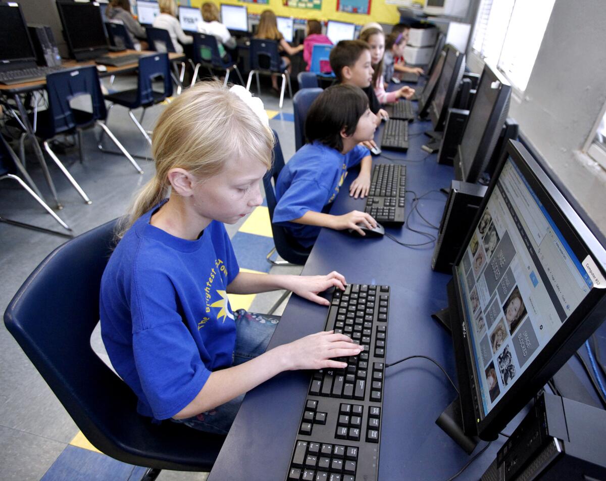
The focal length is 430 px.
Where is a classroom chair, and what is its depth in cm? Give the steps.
Location: (82, 373)
Opposite edges: (39, 266), (158, 468)
Span in the image = sqrt((158 - 39)^2 + (468 - 266)^2) = 234 px
Physical span ≈ 42.7 cm
Distance from the camera = focal length * physical span / span in the image = 430 * 42.7 / 234 = 78.5 cm
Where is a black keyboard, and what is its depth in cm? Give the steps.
Location: (387, 194)
Opposite edges: (385, 224), (389, 164)
Span in the image = sqrt((389 - 385)^2 + (224 - 164)^2) = 60 px
Physical span ≈ 17.9 cm
Distance from the camera = focal length * physical span / span in the image = 430 * 17.9 / 60 = 128.3 cm
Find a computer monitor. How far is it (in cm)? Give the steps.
Location: (483, 126)
Opposite edges: (466, 181), (499, 74)
Span in the image = sqrt((499 - 466)^2 + (181 - 74)^2) = 112 px
Physical span ≈ 27.8 cm
Distance from the camera = focal length * physical span / span in the image = 430 * 27.8 / 112 = 106.7 cm
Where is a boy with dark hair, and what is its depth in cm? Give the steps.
Location: (327, 165)
Opposite edges: (302, 245), (352, 85)
Span in the image = sqrt((352 - 302)^2 + (245 - 85)^2) = 168 px
Physical span ≈ 51.9 cm
Distance from the camera = focal length * physical span / span in the image = 430 * 51.9 / 168 = 132.8 cm
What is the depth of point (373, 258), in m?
1.05
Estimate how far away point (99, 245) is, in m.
0.84
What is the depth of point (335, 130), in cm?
133.7
